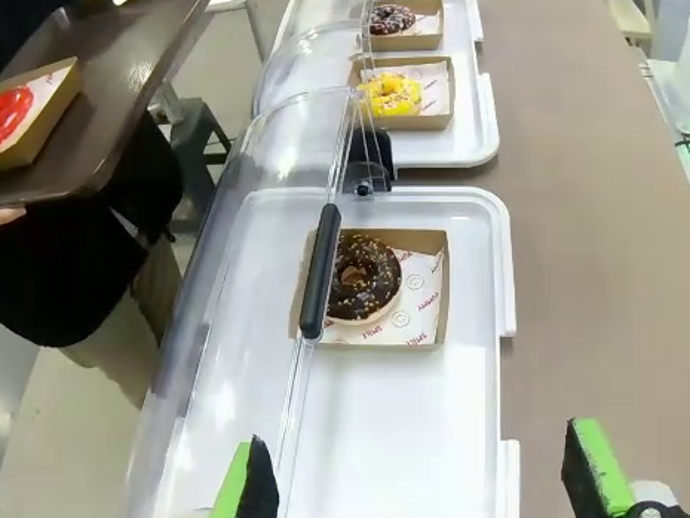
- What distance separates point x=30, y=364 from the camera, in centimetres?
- 162.0 centimetres
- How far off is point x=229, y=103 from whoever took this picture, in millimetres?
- 2367 millimetres
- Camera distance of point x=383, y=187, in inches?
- 22.5 inches
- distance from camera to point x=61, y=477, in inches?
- 53.5 inches
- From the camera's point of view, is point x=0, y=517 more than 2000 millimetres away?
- no
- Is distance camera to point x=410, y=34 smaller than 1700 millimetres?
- yes
